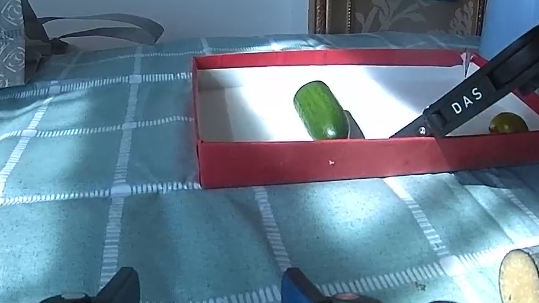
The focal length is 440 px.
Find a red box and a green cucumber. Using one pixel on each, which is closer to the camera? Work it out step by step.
Red box: pixel (226, 163), depth: about 27.0 cm
Green cucumber: pixel (318, 107), depth: about 31.4 cm
Comparison: 27.0 < 31.4
Closer: red box
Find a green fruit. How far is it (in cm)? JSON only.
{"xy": [506, 123], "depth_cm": 28.6}
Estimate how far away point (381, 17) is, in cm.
70.5
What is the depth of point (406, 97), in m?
0.394
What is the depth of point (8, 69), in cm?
44.6
